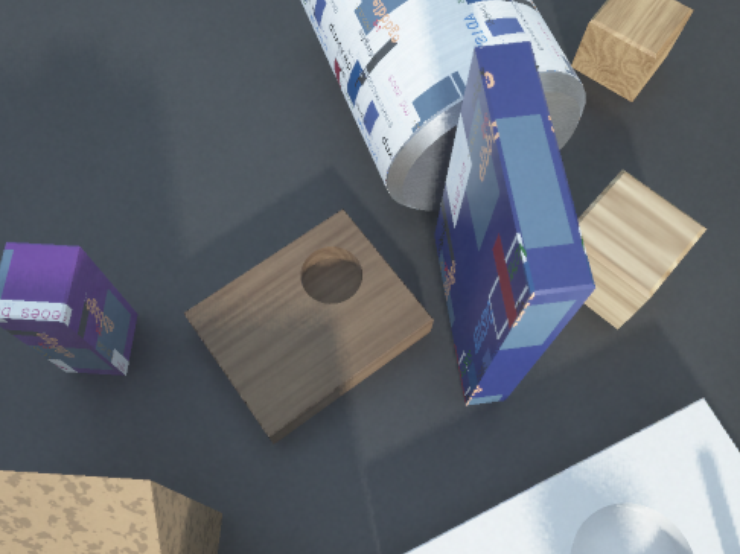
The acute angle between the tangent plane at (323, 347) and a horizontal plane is 0 deg.
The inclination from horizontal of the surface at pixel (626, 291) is 89 deg.
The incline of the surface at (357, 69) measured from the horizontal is 67 deg.
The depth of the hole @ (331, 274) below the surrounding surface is 1.0 cm.
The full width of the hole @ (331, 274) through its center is 2.2 cm.
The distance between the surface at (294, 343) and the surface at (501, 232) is 10.1 cm.
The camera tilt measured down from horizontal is 68 deg.
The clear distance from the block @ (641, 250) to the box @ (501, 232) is 2.4 cm.
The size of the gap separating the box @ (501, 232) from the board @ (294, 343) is 0.8 cm.
